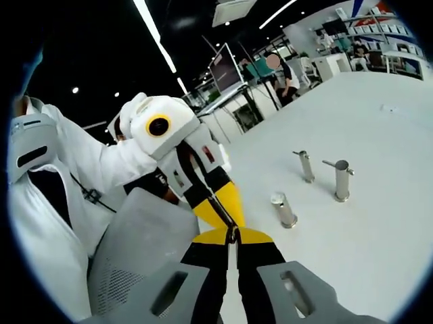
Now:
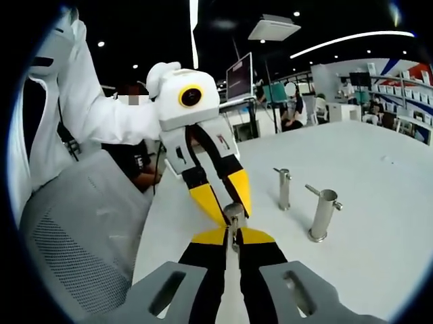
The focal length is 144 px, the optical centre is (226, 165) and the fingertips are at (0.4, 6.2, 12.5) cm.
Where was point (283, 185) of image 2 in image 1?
[304, 164]
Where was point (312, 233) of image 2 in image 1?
[338, 195]
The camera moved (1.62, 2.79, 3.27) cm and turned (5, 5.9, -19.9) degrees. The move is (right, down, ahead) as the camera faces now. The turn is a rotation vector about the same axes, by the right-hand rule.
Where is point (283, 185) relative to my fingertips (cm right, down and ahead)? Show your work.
Same point in image 1: (304, 164)
Lens distortion: too large to triangulate
Depth ≈ 17.9 cm
Right of the camera ≈ 7.5 cm
Down from the camera ≈ 2.7 cm
From the fingertips = (right, down, depth) − fingertips = (7.5, 2.7, 17.9) − (0.4, 6.2, 12.5) = (7.1, -3.5, 5.4) cm
If I closed now, would that point be between the fingertips? no
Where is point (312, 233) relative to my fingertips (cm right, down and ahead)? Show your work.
Same point in image 1: (338, 195)
Lens distortion: too large to triangulate
Depth ≈ 13.2 cm
Right of the camera ≈ 10.2 cm
Down from the camera ≈ 8.1 cm
From the fingertips = (right, down, depth) − fingertips = (10.2, 8.1, 13.2) − (0.4, 6.2, 12.5) = (9.8, 1.9, 0.7) cm
If I closed now, would that point be between the fingertips? no
